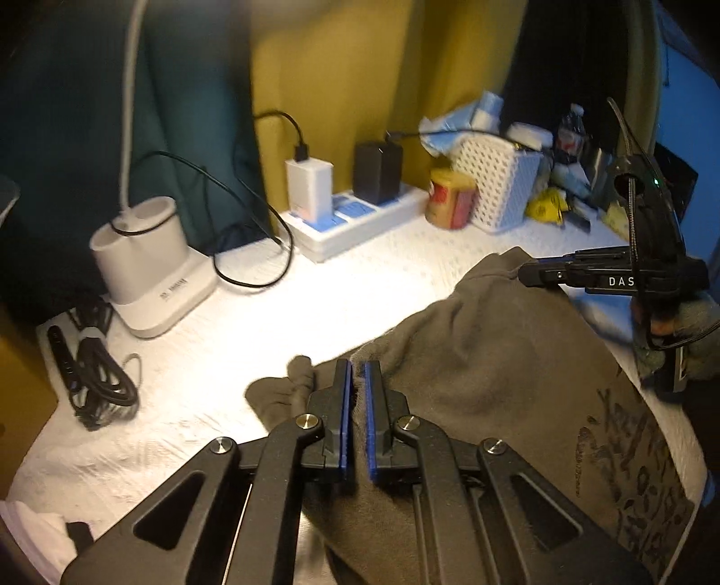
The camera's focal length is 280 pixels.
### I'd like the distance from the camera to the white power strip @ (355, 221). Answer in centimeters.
It's about 26.6 centimeters away.

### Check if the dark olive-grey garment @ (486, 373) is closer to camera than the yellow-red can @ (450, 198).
yes

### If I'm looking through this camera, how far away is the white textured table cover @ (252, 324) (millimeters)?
The camera is 197 millimeters from the white textured table cover @ (252, 324).

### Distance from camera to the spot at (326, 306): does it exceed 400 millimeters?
no

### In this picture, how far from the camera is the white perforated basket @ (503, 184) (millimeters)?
Depth: 274 millimeters.

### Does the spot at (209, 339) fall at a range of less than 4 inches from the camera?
no

